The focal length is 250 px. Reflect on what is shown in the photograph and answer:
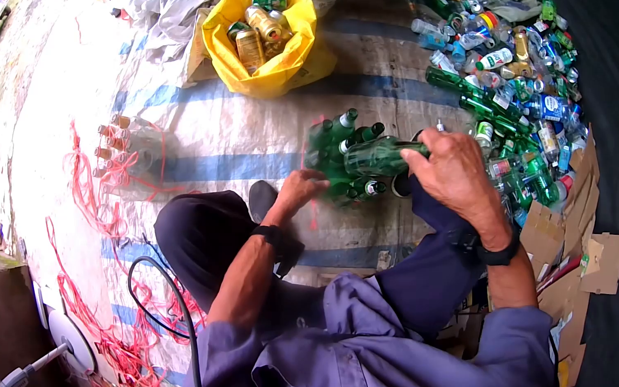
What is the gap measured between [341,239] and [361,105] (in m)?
0.458

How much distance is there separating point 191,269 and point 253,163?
51.5cm

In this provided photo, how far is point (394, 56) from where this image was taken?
861 mm

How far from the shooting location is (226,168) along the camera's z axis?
0.807m

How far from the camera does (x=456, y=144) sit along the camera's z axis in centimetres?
24.1

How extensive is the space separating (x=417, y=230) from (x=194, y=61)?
1.007 meters

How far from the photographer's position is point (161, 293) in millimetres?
772

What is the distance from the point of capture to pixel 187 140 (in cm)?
80.9

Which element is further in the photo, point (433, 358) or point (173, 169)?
point (173, 169)

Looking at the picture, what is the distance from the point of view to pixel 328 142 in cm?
68.3

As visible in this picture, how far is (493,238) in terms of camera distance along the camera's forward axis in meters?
0.235

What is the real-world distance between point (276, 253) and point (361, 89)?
68.9cm

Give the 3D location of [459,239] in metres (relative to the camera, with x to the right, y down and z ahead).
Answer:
(0.196, 0.061, 0.286)

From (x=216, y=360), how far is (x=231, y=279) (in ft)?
0.441

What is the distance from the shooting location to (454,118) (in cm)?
87.3

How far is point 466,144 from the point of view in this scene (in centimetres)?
24.4

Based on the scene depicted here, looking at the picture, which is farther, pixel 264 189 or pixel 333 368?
pixel 264 189

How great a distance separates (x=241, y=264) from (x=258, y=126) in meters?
0.569

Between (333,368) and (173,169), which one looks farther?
(173,169)

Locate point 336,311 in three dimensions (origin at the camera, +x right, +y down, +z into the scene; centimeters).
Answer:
(4.4, 19.9, 39.5)

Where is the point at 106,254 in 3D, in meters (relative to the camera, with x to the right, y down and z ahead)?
(-0.821, 0.248, 0.762)
